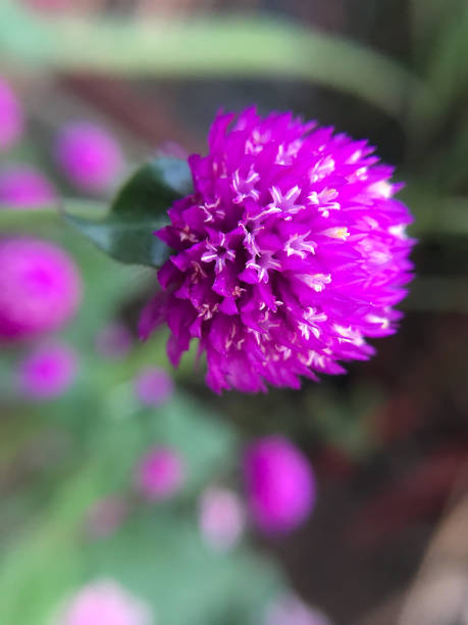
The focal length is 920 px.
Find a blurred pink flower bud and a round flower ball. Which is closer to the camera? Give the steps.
Blurred pink flower bud: at (278, 484), depth ≈ 16.7 cm
Round flower ball: at (280, 253), depth ≈ 7.5 cm
Compare the depths: 7.5 < 16.7
Answer: round flower ball
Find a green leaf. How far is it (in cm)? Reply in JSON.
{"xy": [139, 213], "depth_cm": 8.0}
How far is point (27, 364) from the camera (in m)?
0.14
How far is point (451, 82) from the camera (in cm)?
19.2
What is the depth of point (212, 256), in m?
0.07
